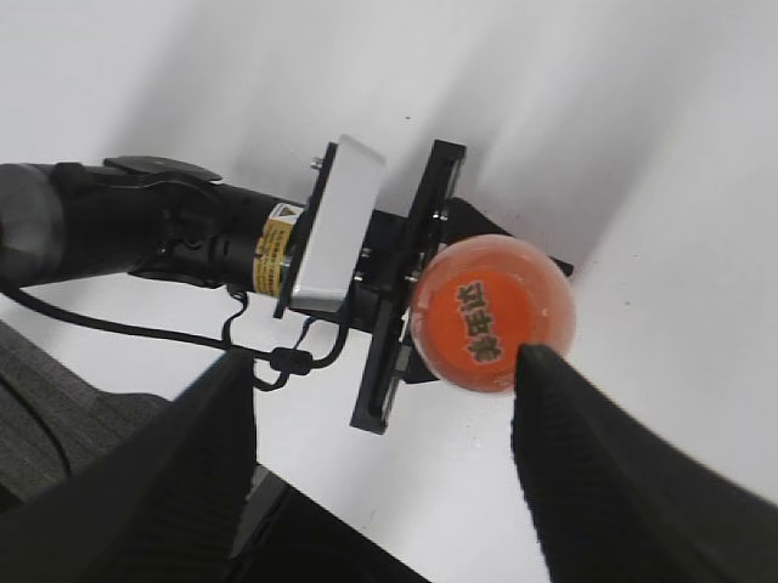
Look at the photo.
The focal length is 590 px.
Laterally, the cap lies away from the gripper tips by 2.9 cm right.
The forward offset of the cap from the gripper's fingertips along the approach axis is 4.1 cm.
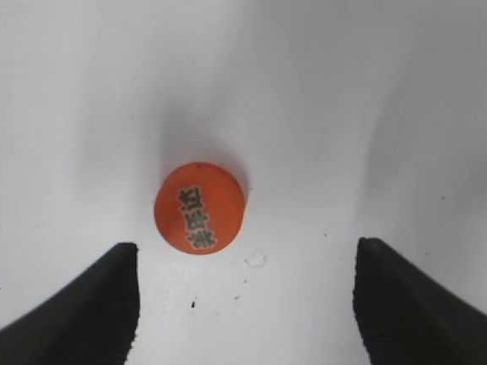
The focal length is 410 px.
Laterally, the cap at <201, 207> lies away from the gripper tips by 1.4 cm left.
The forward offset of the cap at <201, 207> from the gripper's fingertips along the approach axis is 1.4 cm.
